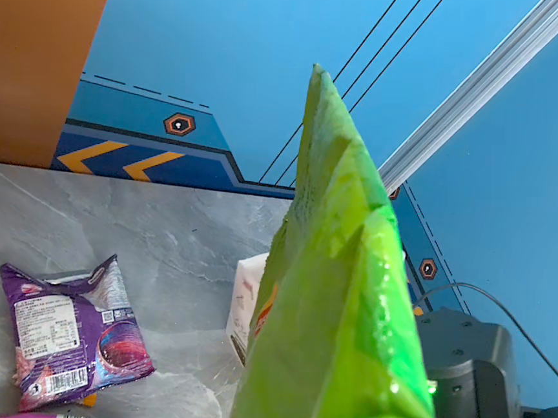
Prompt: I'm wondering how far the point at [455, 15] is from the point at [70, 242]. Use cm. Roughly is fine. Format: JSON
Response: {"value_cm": 64}

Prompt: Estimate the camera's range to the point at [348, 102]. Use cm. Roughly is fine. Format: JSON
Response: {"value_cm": 77}

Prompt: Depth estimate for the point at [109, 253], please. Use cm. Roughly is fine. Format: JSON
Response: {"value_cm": 67}

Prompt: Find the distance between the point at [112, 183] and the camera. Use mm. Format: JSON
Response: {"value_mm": 738}

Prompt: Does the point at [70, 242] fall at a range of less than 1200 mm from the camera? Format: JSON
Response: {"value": true}

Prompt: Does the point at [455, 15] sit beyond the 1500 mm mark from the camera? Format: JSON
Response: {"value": false}

